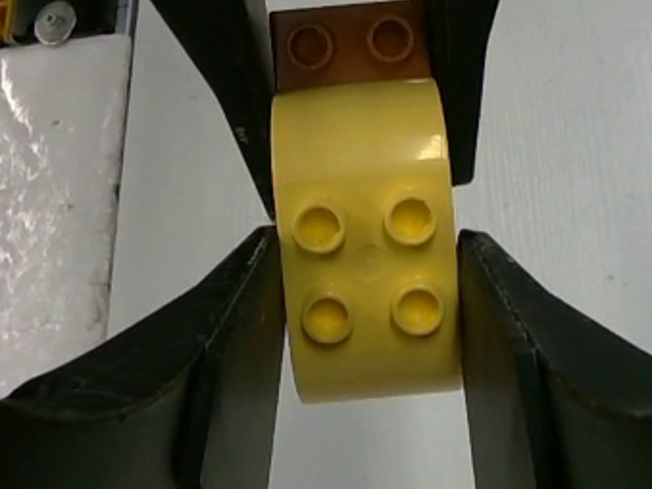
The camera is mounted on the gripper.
If the orange-brown brick at pixel column 349, row 43 and the yellow rounded brick at pixel column 362, row 280 were moved into a crowded drawer, which would need the smaller clear patch, the yellow rounded brick at pixel column 362, row 280 or the orange-brown brick at pixel column 349, row 43?
A) the yellow rounded brick
B) the orange-brown brick
Answer: B) the orange-brown brick
If the robot must push one through a tight opening, which is the riskier choice, the orange-brown brick at pixel column 349, row 43 or the yellow rounded brick at pixel column 362, row 280?
A) the orange-brown brick
B) the yellow rounded brick
Answer: B) the yellow rounded brick
